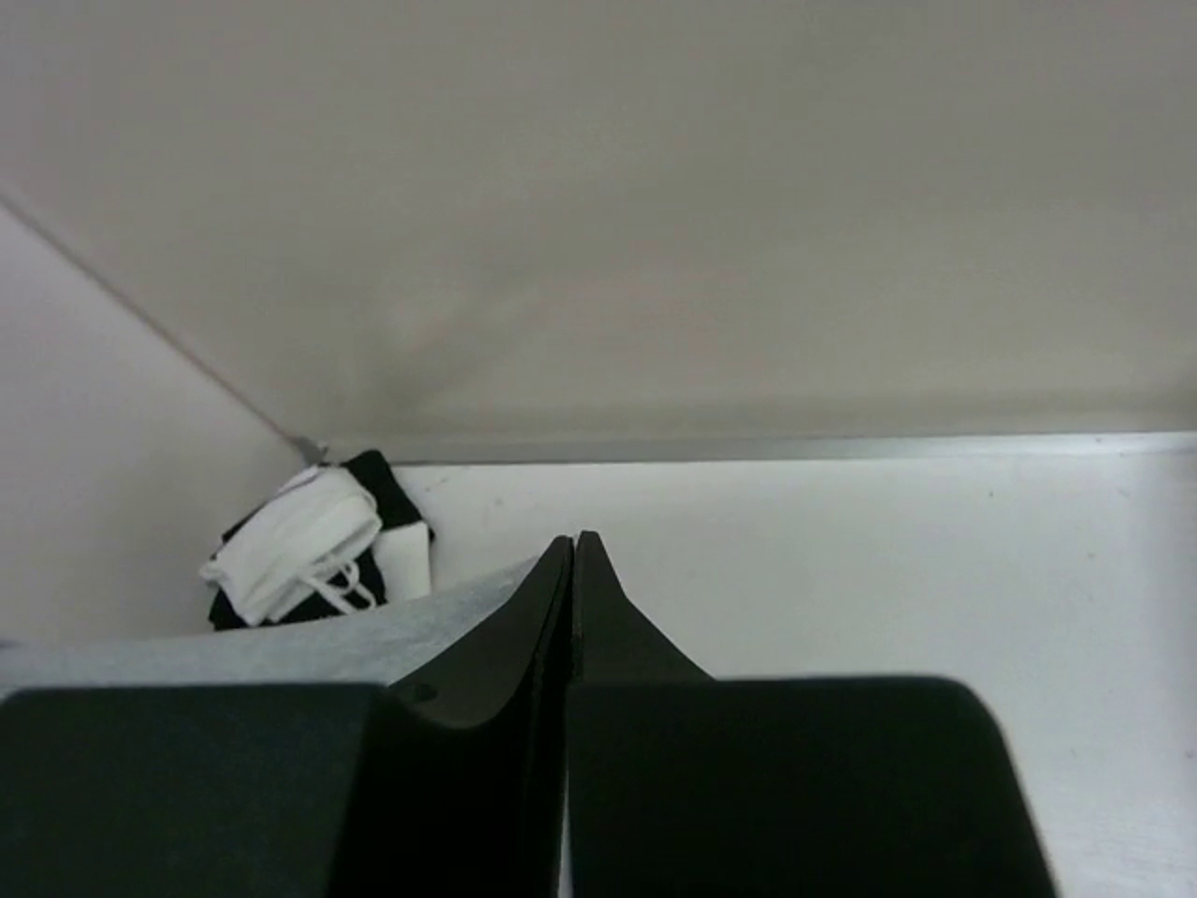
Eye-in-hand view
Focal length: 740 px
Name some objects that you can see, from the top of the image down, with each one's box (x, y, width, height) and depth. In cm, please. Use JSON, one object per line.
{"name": "black cloth", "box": [208, 449, 215, 181], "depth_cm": 83.7}
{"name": "white cloth", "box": [200, 468, 182, 159], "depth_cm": 72.4}

